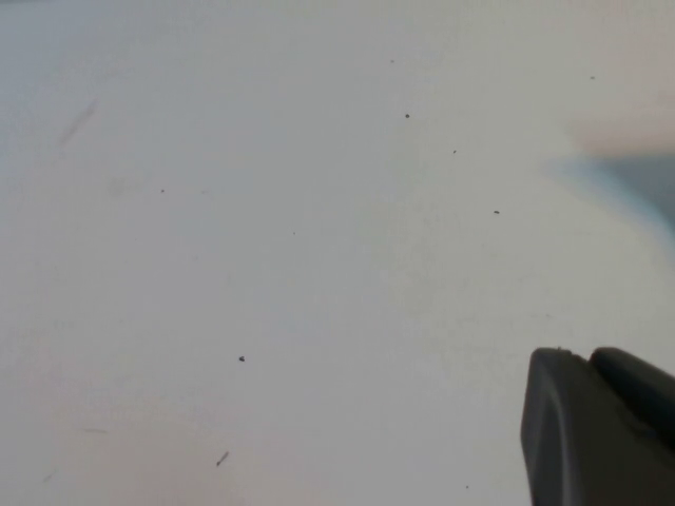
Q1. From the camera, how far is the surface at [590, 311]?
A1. Its depth is about 283 millimetres.

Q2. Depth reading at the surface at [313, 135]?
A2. Close to 400 millimetres.

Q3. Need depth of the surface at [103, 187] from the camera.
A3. Depth: 370 millimetres.

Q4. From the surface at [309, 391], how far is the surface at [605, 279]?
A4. I get 146 millimetres.

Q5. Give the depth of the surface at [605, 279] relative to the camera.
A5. Its depth is about 296 millimetres.

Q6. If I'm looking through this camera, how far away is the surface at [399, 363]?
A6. About 274 millimetres from the camera.

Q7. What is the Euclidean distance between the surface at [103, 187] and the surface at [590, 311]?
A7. 269 millimetres or so.

